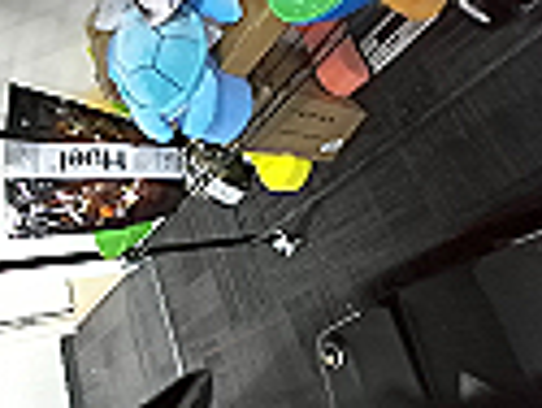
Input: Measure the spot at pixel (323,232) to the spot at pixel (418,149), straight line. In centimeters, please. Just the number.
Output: 38.8
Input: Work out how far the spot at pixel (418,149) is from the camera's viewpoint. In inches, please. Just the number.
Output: 38.1
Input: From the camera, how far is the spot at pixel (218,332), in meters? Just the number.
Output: 1.620
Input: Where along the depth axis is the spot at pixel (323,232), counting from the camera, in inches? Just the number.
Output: 47.2
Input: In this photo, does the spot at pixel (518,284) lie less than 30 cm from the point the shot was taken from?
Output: no
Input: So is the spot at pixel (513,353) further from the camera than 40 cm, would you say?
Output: yes
